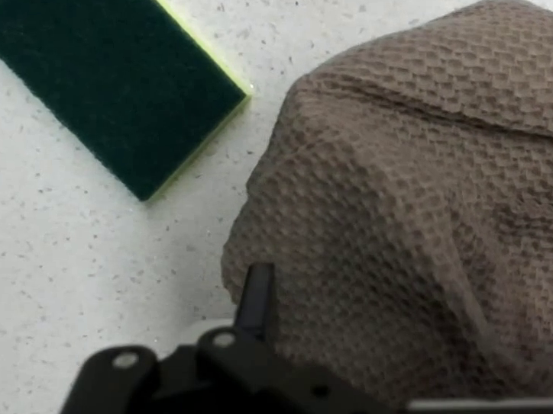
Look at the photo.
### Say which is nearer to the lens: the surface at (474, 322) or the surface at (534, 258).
surface at (474, 322)

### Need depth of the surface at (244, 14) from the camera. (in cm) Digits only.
25.0

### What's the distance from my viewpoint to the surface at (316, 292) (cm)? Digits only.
17.6

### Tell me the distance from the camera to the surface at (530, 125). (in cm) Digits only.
19.1

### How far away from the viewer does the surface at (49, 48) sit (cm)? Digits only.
25.6

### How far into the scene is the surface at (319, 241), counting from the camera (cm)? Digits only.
17.1

